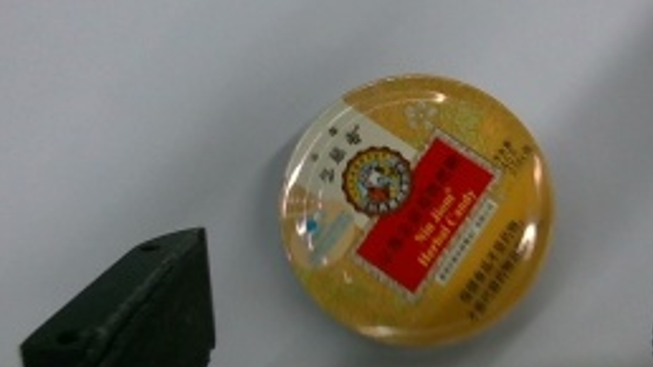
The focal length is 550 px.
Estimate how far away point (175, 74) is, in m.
0.177
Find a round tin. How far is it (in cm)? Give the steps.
Pixel: (416, 208)
Edge pixels: (322, 306), (513, 115)
Size in the image = sqrt((513 - 322)^2 + (306 - 115)^2) = 270 px
Actual size ≈ 7.0 cm
Depth = focal length * actual size / size in the image = 550 * 7.0 / 270 = 14.3 cm
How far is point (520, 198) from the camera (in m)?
0.140
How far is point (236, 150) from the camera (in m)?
0.173
